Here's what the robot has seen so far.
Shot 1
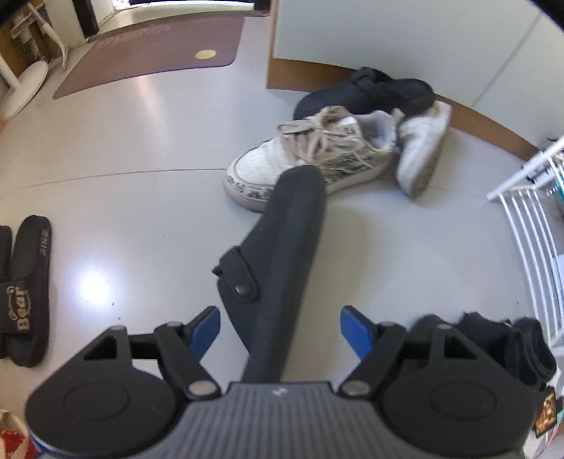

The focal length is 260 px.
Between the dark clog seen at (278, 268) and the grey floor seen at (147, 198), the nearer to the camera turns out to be the dark clog.
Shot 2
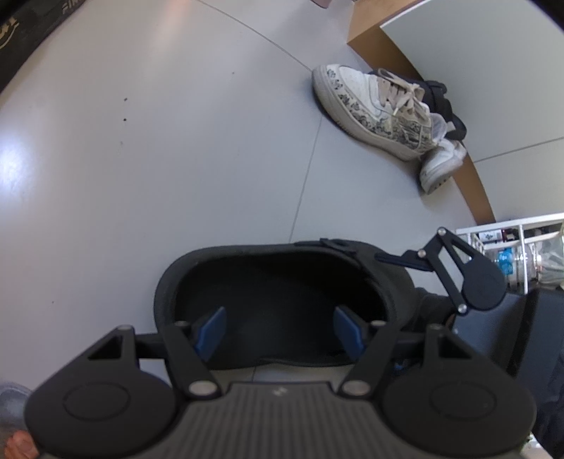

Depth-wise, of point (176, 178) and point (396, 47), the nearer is point (176, 178).
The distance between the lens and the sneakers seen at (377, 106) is 33.0 cm.
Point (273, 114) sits 28.5 cm from the camera.
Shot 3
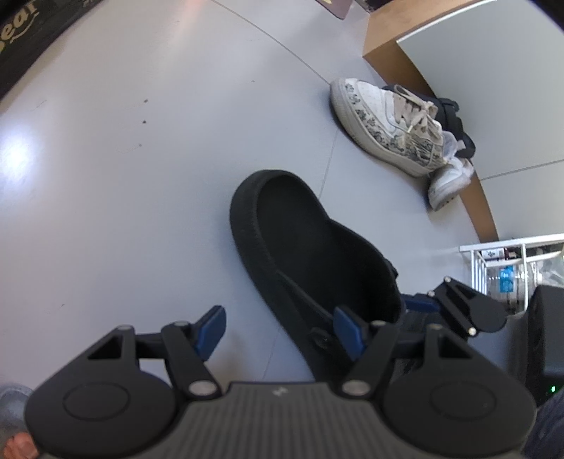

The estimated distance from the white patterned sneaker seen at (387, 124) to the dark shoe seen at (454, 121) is 22.3 cm.
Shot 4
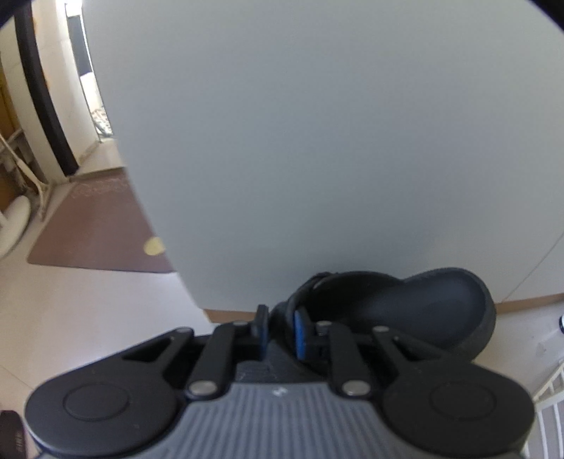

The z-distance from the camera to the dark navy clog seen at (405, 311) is 19.3 cm.
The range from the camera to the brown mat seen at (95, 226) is 59.1 cm.
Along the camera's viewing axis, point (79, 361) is 36.8 cm out.
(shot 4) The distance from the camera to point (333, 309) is 19.8 cm.
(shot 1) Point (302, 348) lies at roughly 34.8 cm from the camera.
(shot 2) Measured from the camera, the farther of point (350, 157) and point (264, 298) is point (350, 157).
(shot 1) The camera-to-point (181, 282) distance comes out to 35.5 cm.
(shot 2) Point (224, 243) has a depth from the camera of 23.2 cm.
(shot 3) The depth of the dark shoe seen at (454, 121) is 39.9 cm.
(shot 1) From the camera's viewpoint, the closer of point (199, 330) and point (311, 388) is point (311, 388).
